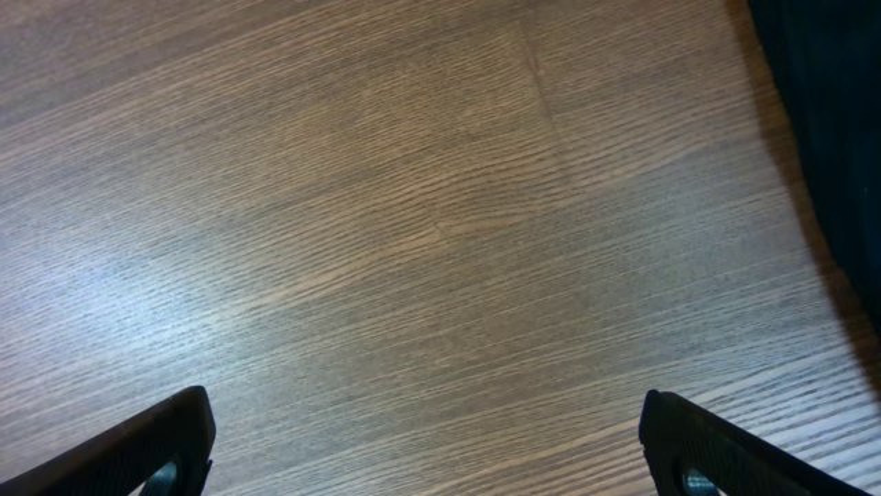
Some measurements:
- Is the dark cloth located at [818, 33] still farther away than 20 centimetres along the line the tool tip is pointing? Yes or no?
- no
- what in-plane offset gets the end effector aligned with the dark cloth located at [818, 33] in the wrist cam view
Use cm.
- right: 18.7 centimetres, up: 7.6 centimetres
